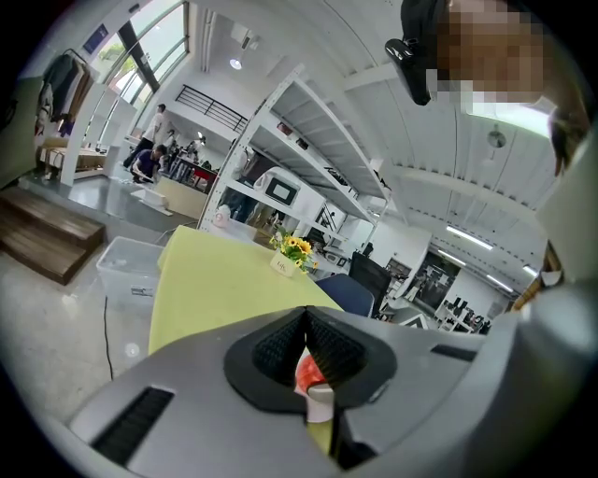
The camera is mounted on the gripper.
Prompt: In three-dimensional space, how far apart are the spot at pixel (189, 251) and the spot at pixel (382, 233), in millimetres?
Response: Around 5727 millimetres.

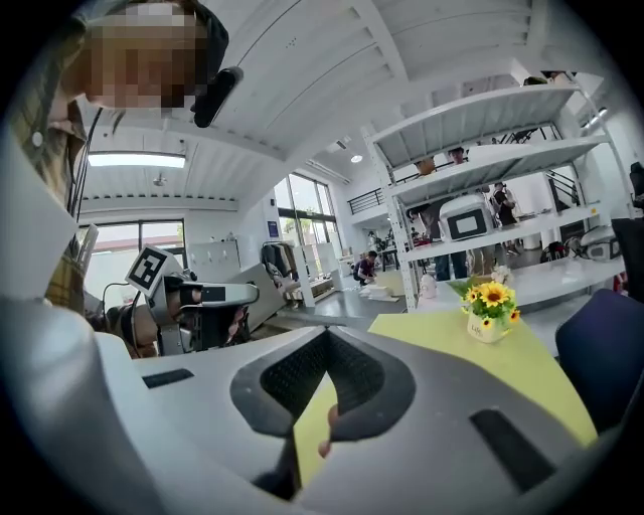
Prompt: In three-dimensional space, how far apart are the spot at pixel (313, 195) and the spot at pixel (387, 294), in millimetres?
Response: Around 5082 millimetres.

